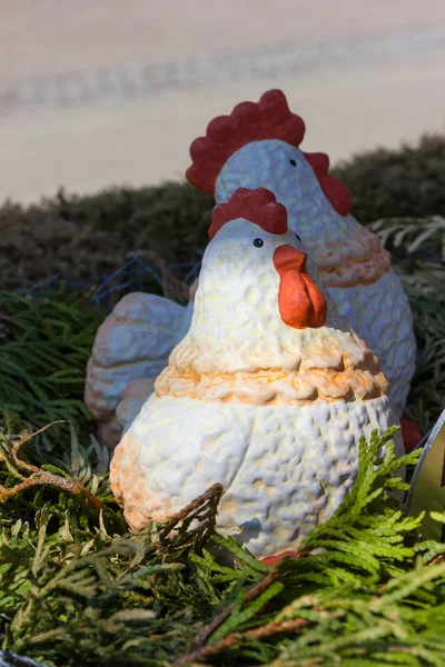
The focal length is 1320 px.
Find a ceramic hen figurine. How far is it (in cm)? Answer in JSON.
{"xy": [254, 391], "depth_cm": 71.0}
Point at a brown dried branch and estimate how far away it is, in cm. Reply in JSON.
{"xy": [241, 638], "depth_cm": 63.0}
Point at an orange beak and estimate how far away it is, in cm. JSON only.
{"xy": [298, 290], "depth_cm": 71.3}
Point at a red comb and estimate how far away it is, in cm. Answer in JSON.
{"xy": [241, 135], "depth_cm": 87.0}
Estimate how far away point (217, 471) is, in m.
0.70
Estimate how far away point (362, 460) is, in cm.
69.6
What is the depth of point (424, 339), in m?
1.01
